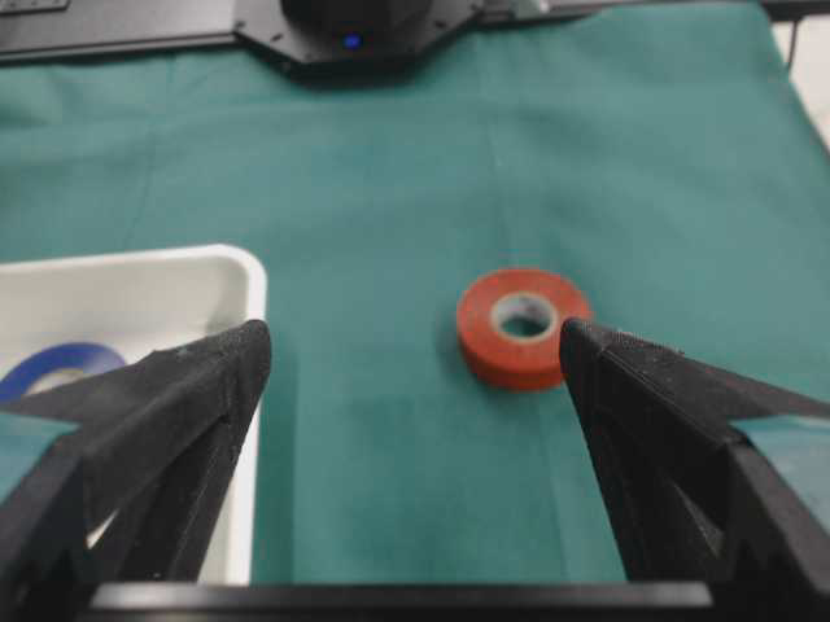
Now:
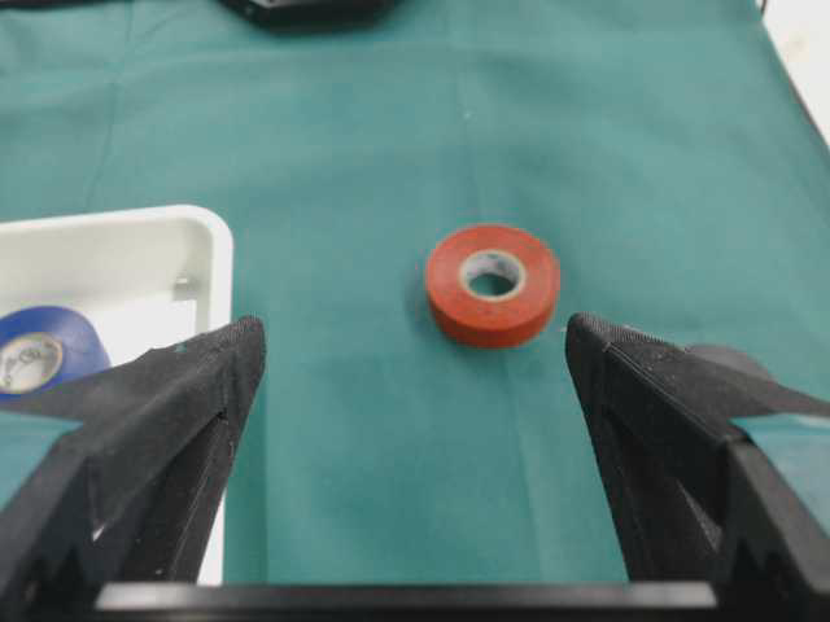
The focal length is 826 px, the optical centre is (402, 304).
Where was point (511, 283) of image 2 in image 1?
[543, 324]
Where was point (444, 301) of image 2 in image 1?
[474, 342]
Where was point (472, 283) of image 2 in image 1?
[503, 324]
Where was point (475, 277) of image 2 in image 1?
[506, 319]
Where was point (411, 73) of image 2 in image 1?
[443, 125]
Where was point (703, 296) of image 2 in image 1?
[737, 341]
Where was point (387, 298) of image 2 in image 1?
[417, 340]
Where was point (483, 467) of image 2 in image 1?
[513, 509]
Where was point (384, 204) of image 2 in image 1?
[415, 248]
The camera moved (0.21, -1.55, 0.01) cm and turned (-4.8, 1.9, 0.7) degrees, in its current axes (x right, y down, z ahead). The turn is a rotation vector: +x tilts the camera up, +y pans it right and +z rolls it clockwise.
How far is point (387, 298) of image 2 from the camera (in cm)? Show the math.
Match in image 1: (417, 340)
Lens distortion: small
Without the rotation = (417, 340) rotated by (4.8, -1.9, -0.7) degrees = (390, 271)
Parallax in y = 271 - 298 = -27 px
Pixels from centre = 271 - 304 = -33 px
Depth = (focal length · move down - pixels from centre · move ahead) / parallax = (826 · (-1.55) - (-33) · 0.01) / (-27) = (-1280.3 - (-0.33)) / (-27) = -1279.97 / (-27) = 47.4 cm
